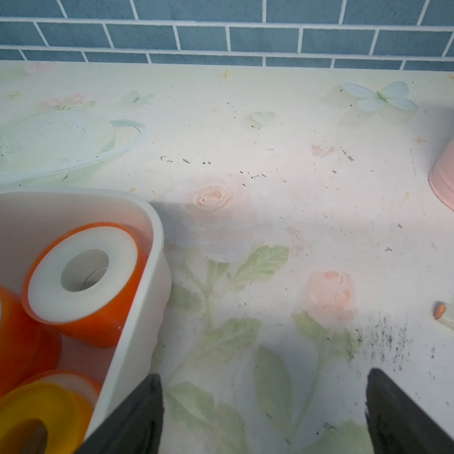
**Question:** Report the horizontal and vertical correction that brings the gripper in line with the yellow roll near <8, 429>. (in centimetres) Answer in JSON. Use signs: + is right and down.
**Answer:** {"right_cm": -12.6, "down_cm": 5.0}

**Question:** Gripper needs to go left or right to reach the orange tape roll near <84, 276>? Answer in JSON.
**Answer:** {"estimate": "left"}

**Question:** How far must the end effector move forward until its tips are level with the yellow roll near <8, 429> in centimetres? Answer in JSON.
**Answer:** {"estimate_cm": 1.0}

